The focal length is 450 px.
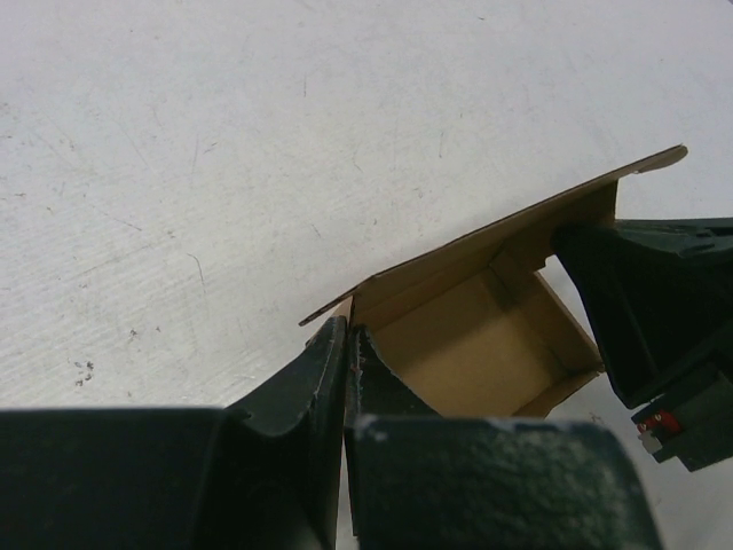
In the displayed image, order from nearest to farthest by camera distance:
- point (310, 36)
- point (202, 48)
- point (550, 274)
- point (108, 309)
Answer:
1. point (108, 309)
2. point (550, 274)
3. point (202, 48)
4. point (310, 36)

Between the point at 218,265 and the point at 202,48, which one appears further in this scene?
the point at 202,48

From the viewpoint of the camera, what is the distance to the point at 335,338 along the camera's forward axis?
0.123m

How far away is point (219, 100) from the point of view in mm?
283

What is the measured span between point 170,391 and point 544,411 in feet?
0.606

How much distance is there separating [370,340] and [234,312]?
130 mm

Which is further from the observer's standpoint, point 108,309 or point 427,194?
point 427,194

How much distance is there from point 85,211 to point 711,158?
0.434 meters

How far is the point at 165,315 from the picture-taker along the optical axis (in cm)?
22.6

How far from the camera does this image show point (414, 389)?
23.1 centimetres

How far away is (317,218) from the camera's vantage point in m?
0.263

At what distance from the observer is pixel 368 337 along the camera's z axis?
0.126 m

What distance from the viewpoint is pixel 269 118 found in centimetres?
28.5

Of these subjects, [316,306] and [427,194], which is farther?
[427,194]

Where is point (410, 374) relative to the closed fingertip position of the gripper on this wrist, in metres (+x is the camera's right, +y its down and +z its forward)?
(0.029, 0.031, 0.083)

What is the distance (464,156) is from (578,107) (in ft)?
0.376

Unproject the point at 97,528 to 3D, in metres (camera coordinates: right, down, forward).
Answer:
(-0.017, 0.016, 0.029)

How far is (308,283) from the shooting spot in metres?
0.246

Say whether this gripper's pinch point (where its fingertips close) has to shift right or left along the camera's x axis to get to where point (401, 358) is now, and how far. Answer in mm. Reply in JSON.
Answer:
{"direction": "right", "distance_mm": 24}

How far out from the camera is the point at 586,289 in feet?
0.601

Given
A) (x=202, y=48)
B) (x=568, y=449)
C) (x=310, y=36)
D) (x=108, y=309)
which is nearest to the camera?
(x=568, y=449)

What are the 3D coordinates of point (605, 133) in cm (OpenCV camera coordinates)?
(18.0, -10.9, 33.3)

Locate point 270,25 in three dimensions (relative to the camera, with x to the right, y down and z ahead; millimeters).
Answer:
(-66, -180, 316)

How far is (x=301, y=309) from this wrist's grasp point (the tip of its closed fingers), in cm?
9.4

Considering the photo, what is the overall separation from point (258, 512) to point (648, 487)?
0.854ft

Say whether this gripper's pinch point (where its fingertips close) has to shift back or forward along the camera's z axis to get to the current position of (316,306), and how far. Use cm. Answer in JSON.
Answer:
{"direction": "forward", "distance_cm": 9.2}

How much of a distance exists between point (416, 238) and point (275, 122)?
116 mm
